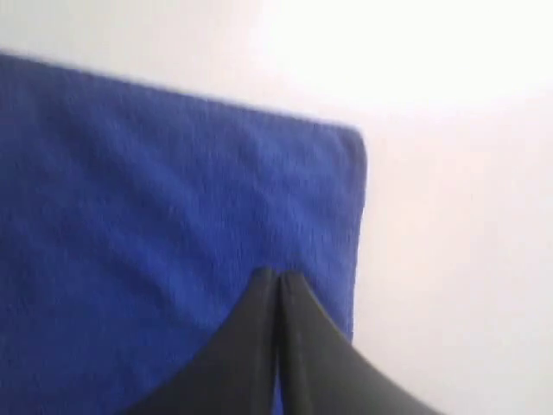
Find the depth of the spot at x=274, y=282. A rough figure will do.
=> 11cm
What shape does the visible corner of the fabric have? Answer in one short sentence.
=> It is a slightly rounded, roughly right-angled corner.
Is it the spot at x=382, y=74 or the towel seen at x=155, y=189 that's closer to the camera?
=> the towel seen at x=155, y=189
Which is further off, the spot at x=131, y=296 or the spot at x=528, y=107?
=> the spot at x=528, y=107
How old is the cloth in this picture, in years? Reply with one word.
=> Unknown
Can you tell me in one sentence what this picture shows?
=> A blue cloth lies on a pale, plain surface, with the dark tips of a gripper reaching in from the bottom of the view.
